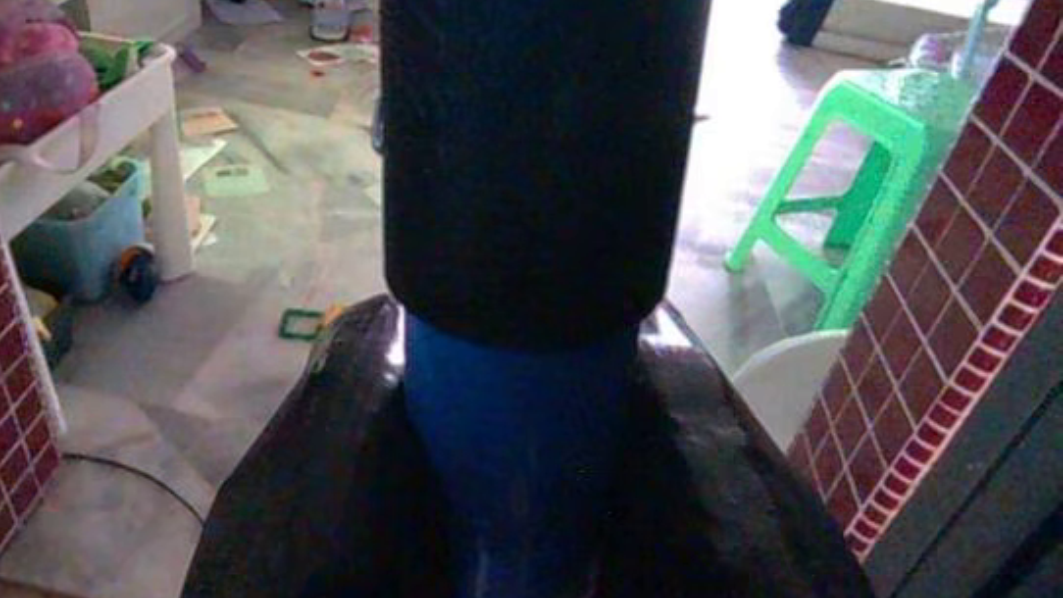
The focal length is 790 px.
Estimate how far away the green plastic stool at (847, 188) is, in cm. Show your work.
Real span: about 38.0 cm
Edge pixels: (800, 271), (917, 69)
Span in pixels = sqrt((917 - 800)^2 + (271 - 69)^2) = 233 px
Distance from the camera = focal length * real span / span in pixels = 790 * 38.0 / 233 = 128.8 cm
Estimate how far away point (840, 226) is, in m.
1.52
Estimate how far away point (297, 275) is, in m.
1.35
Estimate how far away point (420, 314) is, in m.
0.06
